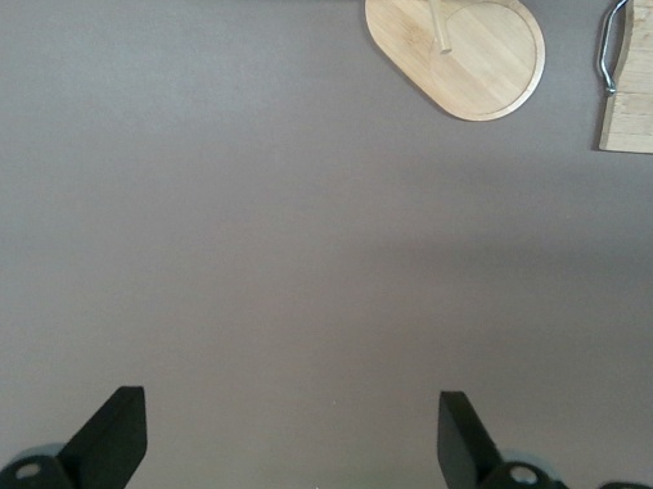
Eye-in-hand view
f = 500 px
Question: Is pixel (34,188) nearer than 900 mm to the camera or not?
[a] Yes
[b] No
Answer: [a] Yes

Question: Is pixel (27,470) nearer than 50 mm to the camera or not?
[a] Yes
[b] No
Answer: [b] No

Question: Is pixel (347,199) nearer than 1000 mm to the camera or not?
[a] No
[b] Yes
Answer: [b] Yes

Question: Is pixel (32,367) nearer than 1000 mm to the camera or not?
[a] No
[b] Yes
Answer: [b] Yes

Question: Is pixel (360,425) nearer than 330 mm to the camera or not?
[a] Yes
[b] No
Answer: [b] No

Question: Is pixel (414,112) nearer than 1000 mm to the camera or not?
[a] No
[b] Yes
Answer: [b] Yes

